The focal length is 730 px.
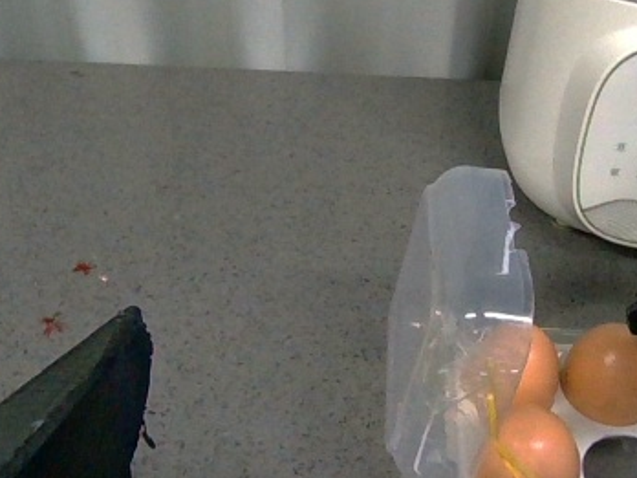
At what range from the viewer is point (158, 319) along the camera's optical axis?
415 millimetres

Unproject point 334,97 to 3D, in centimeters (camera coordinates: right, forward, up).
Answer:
(1.4, 64.7, 12.6)

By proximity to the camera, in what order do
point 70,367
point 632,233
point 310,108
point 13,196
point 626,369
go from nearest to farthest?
point 70,367 < point 626,369 < point 632,233 < point 13,196 < point 310,108

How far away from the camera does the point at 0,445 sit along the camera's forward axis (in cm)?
7.6

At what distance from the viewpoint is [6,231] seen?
48.1cm

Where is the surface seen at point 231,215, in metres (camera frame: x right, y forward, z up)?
(-0.057, 0.496, 0.017)

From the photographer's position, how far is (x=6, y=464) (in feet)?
0.24

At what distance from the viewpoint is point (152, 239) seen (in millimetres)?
473

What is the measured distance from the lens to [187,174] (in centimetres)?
53.8

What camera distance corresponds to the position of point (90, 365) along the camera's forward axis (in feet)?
0.29

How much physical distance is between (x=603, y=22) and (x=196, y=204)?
0.28 m

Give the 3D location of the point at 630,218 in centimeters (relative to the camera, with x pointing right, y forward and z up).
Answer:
(18.6, 42.1, 1.2)

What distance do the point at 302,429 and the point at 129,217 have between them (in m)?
0.21

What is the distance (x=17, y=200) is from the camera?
1.675 feet

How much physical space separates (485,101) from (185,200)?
0.956 ft

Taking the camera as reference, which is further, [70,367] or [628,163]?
[628,163]

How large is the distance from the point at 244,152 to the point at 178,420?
0.25 metres

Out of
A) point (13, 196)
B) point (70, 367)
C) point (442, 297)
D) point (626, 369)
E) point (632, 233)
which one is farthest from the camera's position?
point (13, 196)

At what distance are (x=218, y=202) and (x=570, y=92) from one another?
0.24 m

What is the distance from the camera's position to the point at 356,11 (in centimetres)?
65.5

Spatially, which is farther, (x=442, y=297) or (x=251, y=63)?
(x=251, y=63)

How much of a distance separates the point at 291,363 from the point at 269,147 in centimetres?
23.0

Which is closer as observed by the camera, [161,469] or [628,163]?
[161,469]
